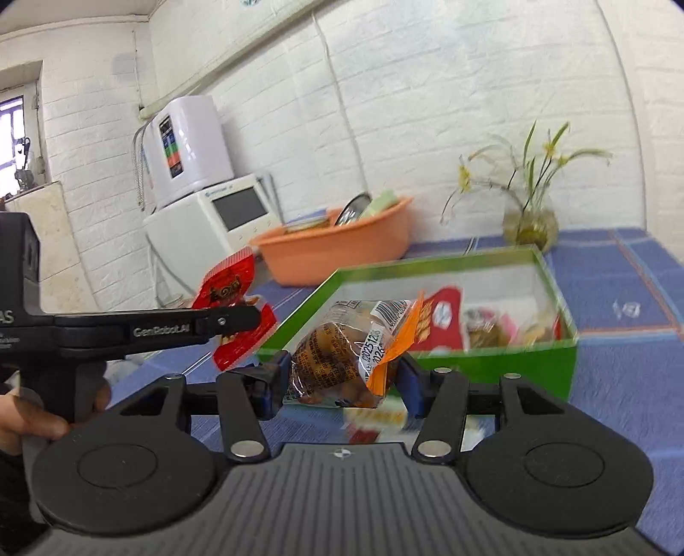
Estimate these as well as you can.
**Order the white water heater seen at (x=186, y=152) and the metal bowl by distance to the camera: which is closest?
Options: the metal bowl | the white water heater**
the metal bowl

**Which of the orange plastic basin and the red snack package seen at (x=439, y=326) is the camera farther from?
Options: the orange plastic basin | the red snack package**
the orange plastic basin

